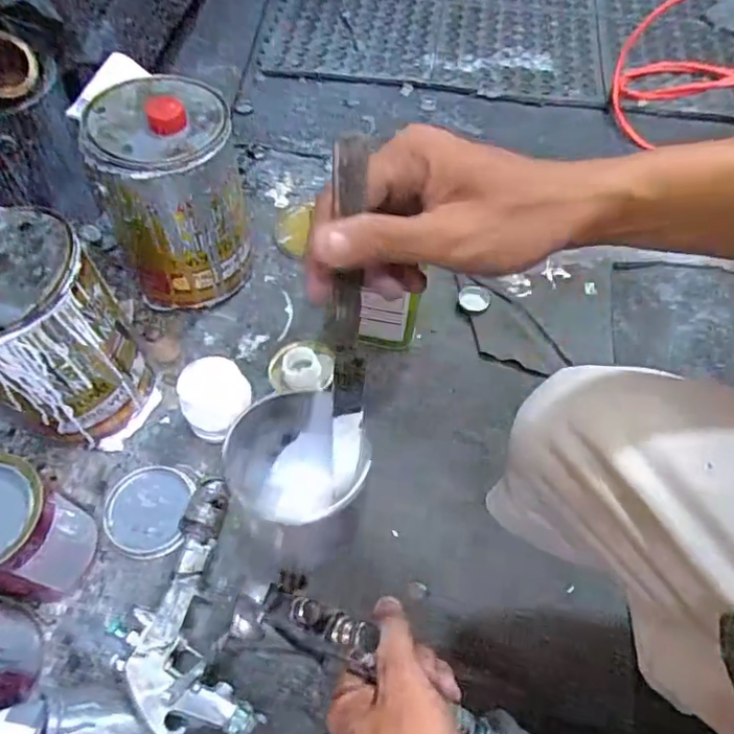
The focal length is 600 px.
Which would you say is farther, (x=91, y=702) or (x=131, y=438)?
(x=131, y=438)

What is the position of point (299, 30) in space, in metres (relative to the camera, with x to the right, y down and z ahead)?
(-0.119, -0.595, 1.066)

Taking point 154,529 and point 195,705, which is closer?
point 195,705

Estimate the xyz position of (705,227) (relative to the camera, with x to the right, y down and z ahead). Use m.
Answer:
(0.173, -0.072, 0.309)

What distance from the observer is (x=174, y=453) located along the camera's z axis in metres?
0.687

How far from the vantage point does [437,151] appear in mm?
272

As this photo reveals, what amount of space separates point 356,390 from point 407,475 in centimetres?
37.3

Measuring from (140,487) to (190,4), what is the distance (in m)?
0.801

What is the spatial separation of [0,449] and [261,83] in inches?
27.74

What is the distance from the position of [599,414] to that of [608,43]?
1.015m

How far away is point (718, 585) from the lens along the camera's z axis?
0.957ft

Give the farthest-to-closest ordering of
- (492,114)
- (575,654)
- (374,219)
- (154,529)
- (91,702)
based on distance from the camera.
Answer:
(492,114) > (154,529) > (575,654) > (91,702) > (374,219)

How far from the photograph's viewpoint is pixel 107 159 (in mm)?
612

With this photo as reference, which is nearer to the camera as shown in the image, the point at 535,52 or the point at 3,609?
the point at 3,609

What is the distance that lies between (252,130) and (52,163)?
1.058 feet

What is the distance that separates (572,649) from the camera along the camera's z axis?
57.6 centimetres

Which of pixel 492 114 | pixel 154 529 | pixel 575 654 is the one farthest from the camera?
pixel 492 114

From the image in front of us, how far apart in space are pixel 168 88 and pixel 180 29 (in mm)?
425

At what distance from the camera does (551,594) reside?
2.016 feet

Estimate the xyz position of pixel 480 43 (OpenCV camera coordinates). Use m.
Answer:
(0.210, -0.599, 1.115)

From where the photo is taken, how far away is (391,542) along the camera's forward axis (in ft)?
2.059

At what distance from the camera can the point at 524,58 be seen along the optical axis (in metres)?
1.089

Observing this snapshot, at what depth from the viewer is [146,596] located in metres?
0.600
